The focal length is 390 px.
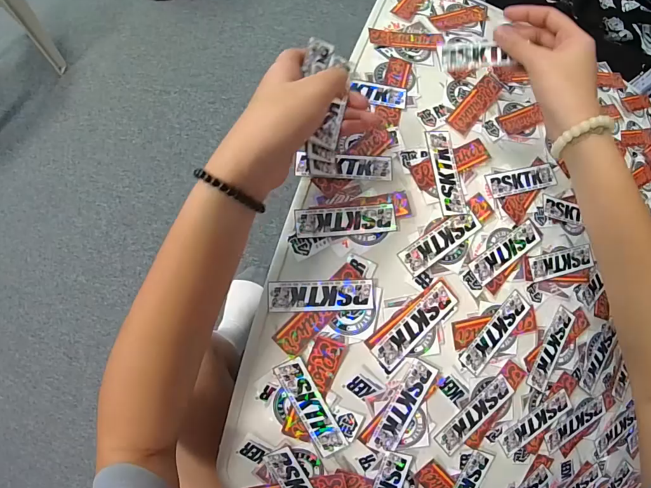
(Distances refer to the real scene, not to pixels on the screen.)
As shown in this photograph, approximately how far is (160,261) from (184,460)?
0.725 ft

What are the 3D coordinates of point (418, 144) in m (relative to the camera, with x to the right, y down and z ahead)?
(0.084, -0.093, 0.345)

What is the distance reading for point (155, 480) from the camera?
0.646 ft

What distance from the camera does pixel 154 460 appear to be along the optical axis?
217 mm

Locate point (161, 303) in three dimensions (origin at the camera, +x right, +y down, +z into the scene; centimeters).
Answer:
(-9.8, 3.4, 21.5)

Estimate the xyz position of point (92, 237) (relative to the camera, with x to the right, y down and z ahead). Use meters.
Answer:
(-0.554, -0.021, 0.805)

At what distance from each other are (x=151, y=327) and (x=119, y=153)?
81.4 centimetres

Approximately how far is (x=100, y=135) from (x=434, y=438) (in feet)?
3.281

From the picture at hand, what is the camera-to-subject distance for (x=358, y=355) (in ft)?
0.988

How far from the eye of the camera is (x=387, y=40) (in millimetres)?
368

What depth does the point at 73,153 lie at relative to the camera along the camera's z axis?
85.1 centimetres

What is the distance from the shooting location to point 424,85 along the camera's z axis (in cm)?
36.0

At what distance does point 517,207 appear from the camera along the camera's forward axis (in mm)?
337

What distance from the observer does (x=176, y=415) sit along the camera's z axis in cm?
23.5

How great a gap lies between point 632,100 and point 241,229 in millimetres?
522

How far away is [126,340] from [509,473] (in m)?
0.334

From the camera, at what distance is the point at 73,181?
2.740ft

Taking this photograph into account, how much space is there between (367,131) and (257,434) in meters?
0.274
